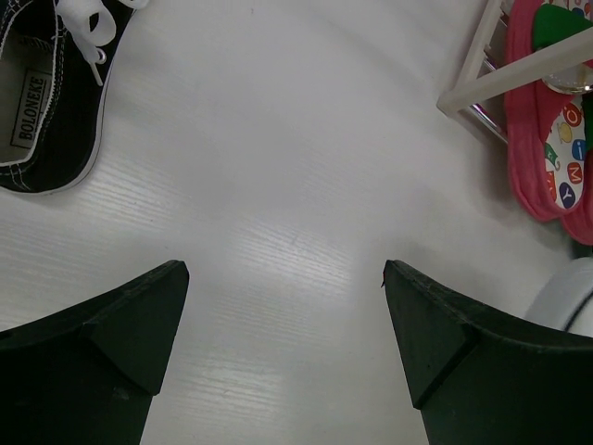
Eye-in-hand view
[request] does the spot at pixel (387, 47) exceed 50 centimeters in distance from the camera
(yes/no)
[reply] No.
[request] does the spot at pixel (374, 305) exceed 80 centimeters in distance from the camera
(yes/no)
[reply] No.
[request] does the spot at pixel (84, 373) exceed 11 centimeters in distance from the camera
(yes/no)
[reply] No.
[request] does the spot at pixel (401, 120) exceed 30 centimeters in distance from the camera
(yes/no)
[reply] Yes.
